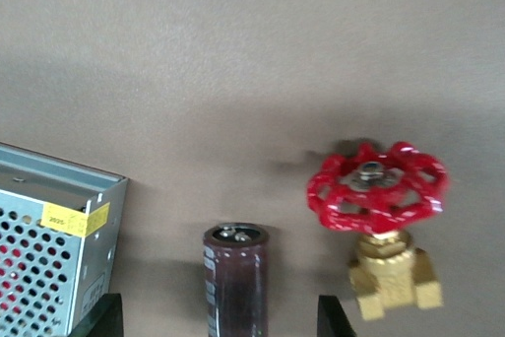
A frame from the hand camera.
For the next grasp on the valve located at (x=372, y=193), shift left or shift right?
right
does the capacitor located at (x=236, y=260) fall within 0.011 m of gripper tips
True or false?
false
